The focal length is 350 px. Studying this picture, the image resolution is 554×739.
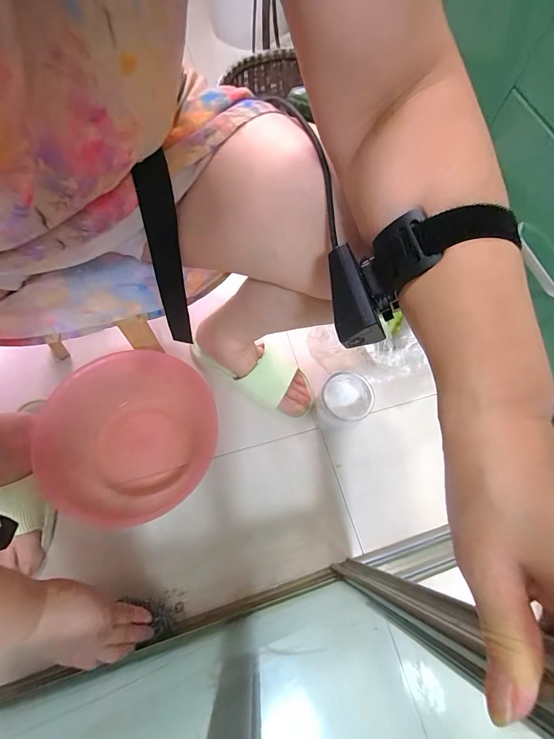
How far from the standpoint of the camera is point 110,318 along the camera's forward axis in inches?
19.21

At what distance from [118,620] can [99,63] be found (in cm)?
51.3

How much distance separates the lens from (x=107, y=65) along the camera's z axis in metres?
0.18

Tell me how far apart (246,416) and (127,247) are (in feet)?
1.11

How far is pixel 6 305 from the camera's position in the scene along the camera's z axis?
0.45 metres

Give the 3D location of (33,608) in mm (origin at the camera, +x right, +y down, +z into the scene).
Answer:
(-247, 242, 356)

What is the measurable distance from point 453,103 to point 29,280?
0.48 metres

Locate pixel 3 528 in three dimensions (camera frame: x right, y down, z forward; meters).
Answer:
(-0.277, 0.161, 0.357)

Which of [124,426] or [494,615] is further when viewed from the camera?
[124,426]

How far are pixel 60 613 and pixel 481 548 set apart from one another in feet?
1.39

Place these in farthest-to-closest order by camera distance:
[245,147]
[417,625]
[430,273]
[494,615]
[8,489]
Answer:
[8,489]
[245,147]
[417,625]
[430,273]
[494,615]

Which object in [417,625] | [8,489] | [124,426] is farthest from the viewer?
[124,426]

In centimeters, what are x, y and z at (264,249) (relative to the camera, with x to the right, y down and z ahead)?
(-1.1, -11.2, 32.7)

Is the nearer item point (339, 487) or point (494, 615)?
point (494, 615)

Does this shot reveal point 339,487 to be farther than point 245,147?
Yes

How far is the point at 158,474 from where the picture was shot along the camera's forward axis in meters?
0.59

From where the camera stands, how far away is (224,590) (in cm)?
51.7

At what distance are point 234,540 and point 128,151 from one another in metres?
0.52

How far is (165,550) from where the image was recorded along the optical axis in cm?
53.3

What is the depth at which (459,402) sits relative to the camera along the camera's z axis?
0.17m

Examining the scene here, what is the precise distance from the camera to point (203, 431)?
52.7 centimetres

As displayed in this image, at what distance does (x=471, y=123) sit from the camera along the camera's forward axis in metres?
0.21

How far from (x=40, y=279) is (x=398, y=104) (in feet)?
1.45
